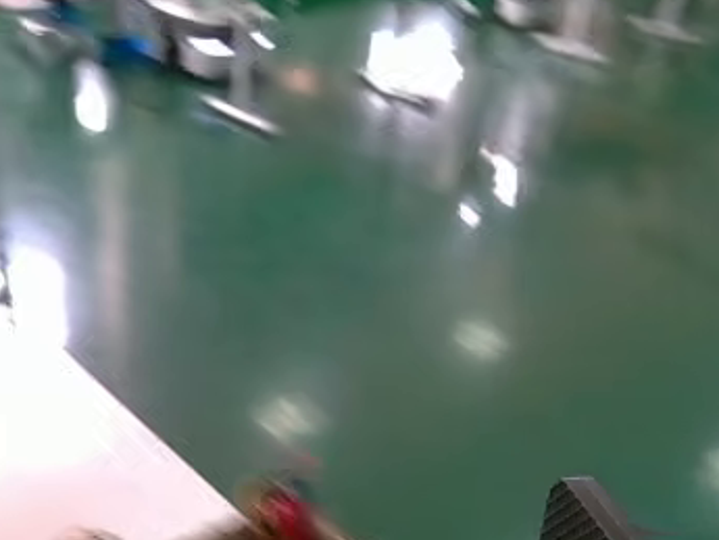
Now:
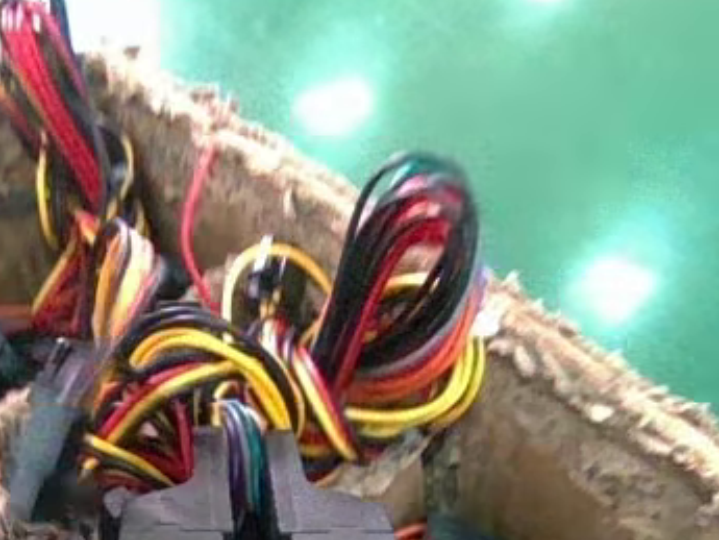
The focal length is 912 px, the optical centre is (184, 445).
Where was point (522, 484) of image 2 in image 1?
out of view
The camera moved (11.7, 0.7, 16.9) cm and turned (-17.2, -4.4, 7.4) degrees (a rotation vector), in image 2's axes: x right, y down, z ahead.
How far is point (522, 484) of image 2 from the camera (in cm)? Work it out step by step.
Match in image 1: out of view, so can't triangulate
Depth ≈ 20.3 cm
